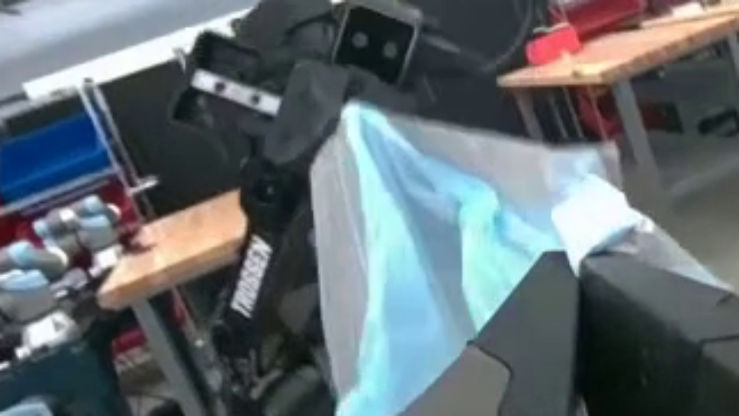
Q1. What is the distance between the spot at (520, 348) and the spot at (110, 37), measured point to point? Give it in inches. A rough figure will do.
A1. 236 inches.

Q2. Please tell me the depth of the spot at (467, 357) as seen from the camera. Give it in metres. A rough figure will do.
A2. 0.07 metres.

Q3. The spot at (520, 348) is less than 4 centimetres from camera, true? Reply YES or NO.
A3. NO.

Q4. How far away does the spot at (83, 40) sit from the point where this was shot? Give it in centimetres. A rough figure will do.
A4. 565 centimetres.

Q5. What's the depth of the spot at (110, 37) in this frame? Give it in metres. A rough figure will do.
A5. 5.63 metres.

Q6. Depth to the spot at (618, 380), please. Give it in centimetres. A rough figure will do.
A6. 7 centimetres.

